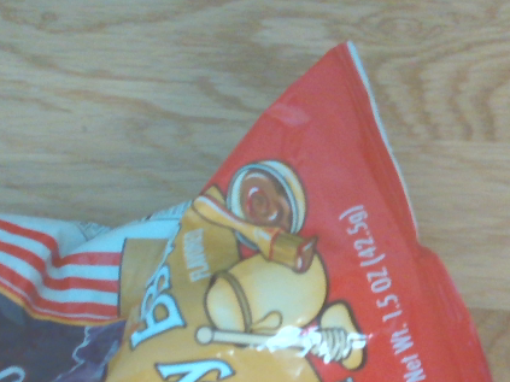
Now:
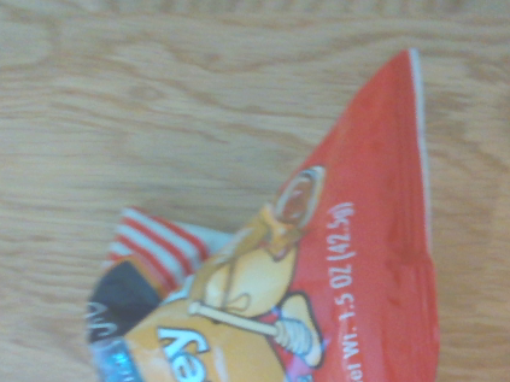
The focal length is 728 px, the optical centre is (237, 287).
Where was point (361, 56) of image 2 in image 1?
[214, 17]
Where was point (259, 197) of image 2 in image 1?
[110, 171]
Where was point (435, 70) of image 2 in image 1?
[295, 32]
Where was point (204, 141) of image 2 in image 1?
[41, 110]
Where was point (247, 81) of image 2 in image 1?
[89, 44]
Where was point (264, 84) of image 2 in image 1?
[109, 47]
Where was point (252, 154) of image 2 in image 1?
[100, 124]
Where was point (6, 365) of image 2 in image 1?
out of view
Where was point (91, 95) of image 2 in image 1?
out of view
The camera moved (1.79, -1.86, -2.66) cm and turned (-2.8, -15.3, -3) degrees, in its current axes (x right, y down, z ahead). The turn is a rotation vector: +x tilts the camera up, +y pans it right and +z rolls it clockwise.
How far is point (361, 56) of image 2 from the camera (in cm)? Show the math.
Same point in image 1: (214, 17)
Lens distortion: small
Corrected for the turn = (214, 17) rotated by (2.8, 15.3, 3) degrees = (429, -29)
Disparity in y = -29 - 56 = -85 px
Pixels from centre = -29 - 287 = -316 px
Depth = (focal length · move down - pixels from centre · move ahead) / disparity = (728 · (-1.86) - (-316) · (-2.66)) / (-85) = (-1354.08 - 840.56) / (-85) = -2194.64 / (-85) = 25.8 cm
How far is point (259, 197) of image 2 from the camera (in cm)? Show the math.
Same point in image 1: (110, 171)
Lens distortion: small
Corrected for the turn = (110, 171) rotated by (2.8, 15.3, 3) degrees = (313, 134)
Disparity in y = 134 - 197 = -63 px
Pixels from centre = 134 - 287 = -153 px
Depth = (focal length · move down - pixels from centre · move ahead) / disparity = (728 · (-1.86) - (-153) · (-2.66)) / (-63) = (-1354.08 - 406.98) / (-63) = -1761.06 / (-63) = 28.0 cm
